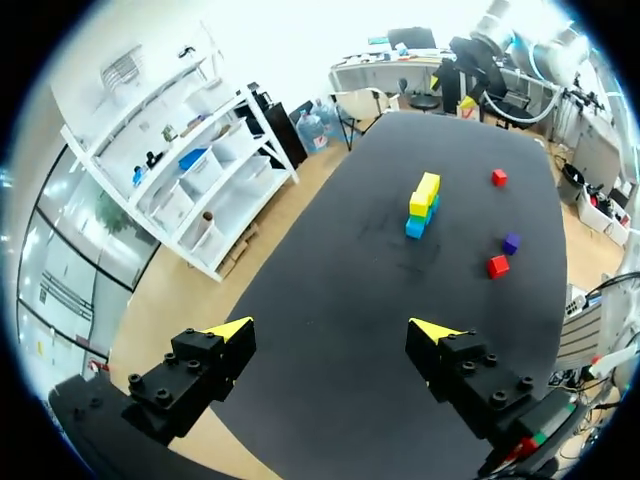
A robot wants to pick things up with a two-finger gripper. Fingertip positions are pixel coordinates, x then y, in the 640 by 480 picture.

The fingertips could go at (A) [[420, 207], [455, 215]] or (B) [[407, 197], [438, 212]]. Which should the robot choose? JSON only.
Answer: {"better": "B", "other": "finger_hits_object"}

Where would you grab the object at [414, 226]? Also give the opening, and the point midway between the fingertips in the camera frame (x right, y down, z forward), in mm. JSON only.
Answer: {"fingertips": [[409, 197], [441, 204]], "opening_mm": 65, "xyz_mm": [187, -86, 375]}

